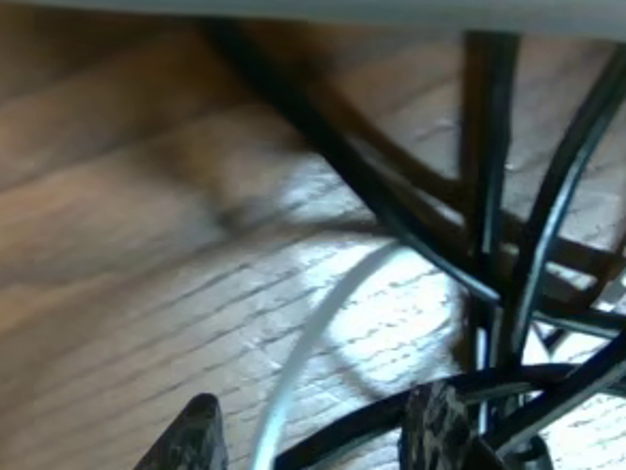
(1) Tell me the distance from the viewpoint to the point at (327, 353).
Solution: 13.1 centimetres.
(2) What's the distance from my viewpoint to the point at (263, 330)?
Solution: 12.9 centimetres.
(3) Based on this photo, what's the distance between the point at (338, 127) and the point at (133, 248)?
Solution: 4.3 centimetres.
